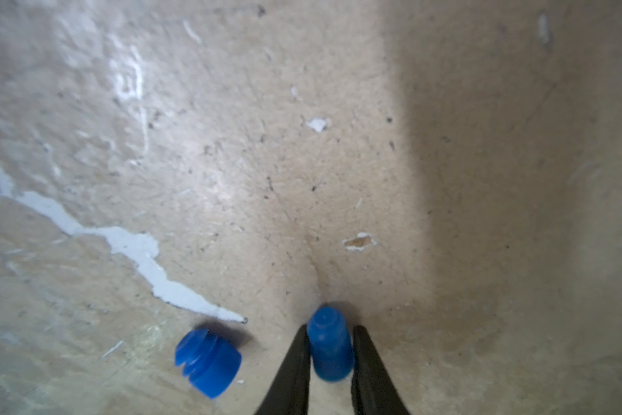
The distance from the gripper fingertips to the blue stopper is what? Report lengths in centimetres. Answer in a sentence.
I'd put it at 1.6cm.
